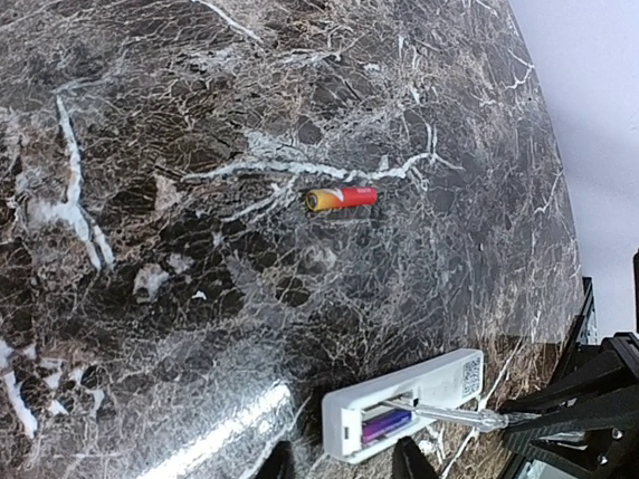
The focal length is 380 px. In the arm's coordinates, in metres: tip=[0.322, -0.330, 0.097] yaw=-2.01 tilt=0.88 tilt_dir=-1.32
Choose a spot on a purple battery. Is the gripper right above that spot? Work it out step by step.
Purple battery: at (389, 421)
Spot straight below the gripper: (214, 393)
Gap right in the picture ≈ 0.091 m
Gap up in the picture ≈ -0.028 m
Picture right, in the arm's axes = (cos(yaw), sin(yaw)) = (cos(-2.01), sin(-2.01)) = (-0.425, -0.905)
Picture up, in the arm's axes = (-sin(yaw), cos(yaw)) = (0.905, -0.425)
Move = gap right * picture right + gap up * picture up = 0.091 * (-0.425, -0.905) + (-0.028) * (0.905, -0.425) = (-0.064, -0.070) m
Target = tip + move = (0.322, -0.330) + (-0.064, -0.070) = (0.258, -0.400) m
Length of the move = sqrt((-0.064)^2 + (-0.070)^2) = 0.095 m
Lined up (within 0.02 m)? 0.095 >= 0.02, so no
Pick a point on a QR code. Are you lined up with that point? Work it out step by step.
QR code: at (471, 369)
Spot straight below the gripper: (214, 393)
Gap right in the picture ≈ 0.178 m
Gap up in the picture ≈ -0.014 m (measured in the arm's xy plane; from this camera angle, the point appears above the landing spot)
Picture right, in the arm's axes = (cos(yaw), sin(yaw)) = (cos(-2.01), sin(-2.01)) = (-0.425, -0.905)
Picture up, in the arm's axes = (-sin(yaw), cos(yaw)) = (0.905, -0.425)
Move = gap right * picture right + gap up * picture up = 0.178 * (-0.425, -0.905) + (-0.014) * (0.905, -0.425) = (-0.088, -0.155) m
Target = tip + move = (0.322, -0.330) + (-0.088, -0.155) = (0.234, -0.485) m
Length of the move = sqrt((-0.088)^2 + (-0.155)^2) = 0.178 m
Lined up (within 0.02 m)? 0.178 >= 0.02, so no
